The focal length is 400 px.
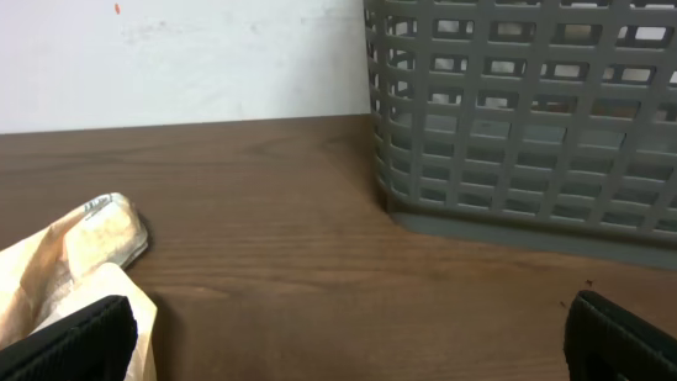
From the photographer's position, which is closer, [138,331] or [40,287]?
[138,331]

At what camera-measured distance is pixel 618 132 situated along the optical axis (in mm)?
276

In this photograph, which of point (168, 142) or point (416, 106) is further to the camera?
point (168, 142)

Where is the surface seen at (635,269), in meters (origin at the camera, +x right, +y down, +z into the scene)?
(0.251, 0.067, 0.348)

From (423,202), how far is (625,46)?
0.180 meters

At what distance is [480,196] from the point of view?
0.338 metres

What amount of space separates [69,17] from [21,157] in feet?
0.645

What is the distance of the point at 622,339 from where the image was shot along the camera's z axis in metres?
0.076

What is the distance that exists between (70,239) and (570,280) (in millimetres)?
402

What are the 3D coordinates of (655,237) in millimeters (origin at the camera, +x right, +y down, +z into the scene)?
(249, 37, 322)

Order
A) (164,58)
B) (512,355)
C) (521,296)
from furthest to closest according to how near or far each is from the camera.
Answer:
1. (164,58)
2. (521,296)
3. (512,355)

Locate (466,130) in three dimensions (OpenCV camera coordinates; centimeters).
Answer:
(9.6, -4.5, 30.2)

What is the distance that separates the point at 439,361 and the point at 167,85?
51.2cm

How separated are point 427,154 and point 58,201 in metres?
0.397

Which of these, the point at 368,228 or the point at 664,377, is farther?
the point at 368,228

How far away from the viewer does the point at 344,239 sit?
0.378m

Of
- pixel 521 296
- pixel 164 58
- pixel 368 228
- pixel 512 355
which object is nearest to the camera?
pixel 512 355

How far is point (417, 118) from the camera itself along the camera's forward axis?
0.307 metres

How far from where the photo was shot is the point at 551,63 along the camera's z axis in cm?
26.4

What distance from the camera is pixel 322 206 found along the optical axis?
42.4cm

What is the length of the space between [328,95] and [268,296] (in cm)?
37.4

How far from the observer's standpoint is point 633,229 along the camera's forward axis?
12.68 inches

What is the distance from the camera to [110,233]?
1.055ft
